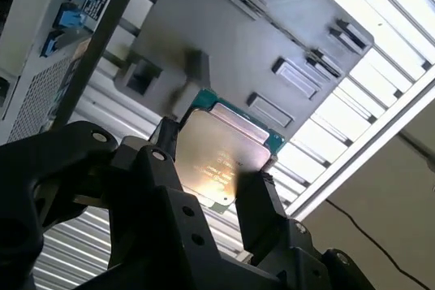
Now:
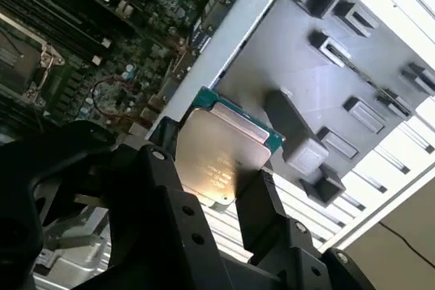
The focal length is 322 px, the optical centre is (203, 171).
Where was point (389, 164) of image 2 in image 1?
[330, 135]
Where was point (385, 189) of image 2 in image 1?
[329, 164]
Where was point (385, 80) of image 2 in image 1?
[313, 40]
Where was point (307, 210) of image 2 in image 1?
hidden
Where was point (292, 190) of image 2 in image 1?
hidden
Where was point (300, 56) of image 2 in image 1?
[217, 12]
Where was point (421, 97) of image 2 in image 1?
[353, 58]
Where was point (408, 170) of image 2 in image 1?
[351, 142]
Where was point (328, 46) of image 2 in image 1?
out of view
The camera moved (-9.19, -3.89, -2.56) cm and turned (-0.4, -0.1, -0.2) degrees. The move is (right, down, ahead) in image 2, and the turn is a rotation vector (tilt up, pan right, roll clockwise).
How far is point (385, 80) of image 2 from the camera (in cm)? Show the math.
In image 1: (313, 40)
Lens distortion: small
With the camera's turn undone = (313, 40) rotated by (0.4, 0.1, 0.2) degrees = (314, 38)
Shift in x = 314 − 385 = -71 px
Pixels from centre = 314 − 203 = 111 px
Depth = (focal length × move right − pixels from centre × move ahead) ÷ shift = (322 × (-9.19) − 111 × (-2.56)) ÷ (-71) = (-2959.18 − (-284.16)) ÷ (-71) = -2675.02 ÷ (-71) = 37.7 cm
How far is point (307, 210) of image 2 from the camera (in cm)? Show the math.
In image 1: hidden, so can't triangulate
Estimated depth ≈ 48.0 cm
